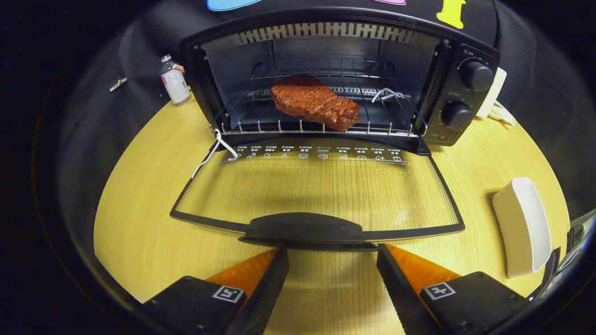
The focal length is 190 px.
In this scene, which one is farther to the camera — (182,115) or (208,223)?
(182,115)

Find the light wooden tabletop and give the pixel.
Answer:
(147, 200)

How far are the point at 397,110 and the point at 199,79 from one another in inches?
9.63

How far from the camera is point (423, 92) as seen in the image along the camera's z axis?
151 mm

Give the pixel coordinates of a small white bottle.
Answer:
(174, 80)

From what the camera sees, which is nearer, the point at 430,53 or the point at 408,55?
the point at 430,53

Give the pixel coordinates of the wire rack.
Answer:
[318,127]

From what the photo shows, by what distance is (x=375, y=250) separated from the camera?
0.144m

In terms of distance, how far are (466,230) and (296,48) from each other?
1.372 feet

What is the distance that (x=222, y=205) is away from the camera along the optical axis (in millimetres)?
201

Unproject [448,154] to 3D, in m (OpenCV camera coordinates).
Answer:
(0.216, -0.024, 0.208)

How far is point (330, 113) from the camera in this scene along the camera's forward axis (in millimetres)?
169

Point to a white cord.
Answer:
(226, 145)

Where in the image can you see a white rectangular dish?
(524, 225)

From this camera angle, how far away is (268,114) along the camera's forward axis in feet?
0.836

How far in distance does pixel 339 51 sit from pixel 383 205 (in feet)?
1.065

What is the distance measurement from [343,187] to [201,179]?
184 millimetres

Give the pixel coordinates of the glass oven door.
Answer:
[324,189]

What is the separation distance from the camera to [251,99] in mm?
270

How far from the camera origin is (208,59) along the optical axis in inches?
5.86

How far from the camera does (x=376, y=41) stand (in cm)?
25.6

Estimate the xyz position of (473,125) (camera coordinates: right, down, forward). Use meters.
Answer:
(0.354, -0.109, 0.249)

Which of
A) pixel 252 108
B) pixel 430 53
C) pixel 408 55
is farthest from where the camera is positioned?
pixel 252 108
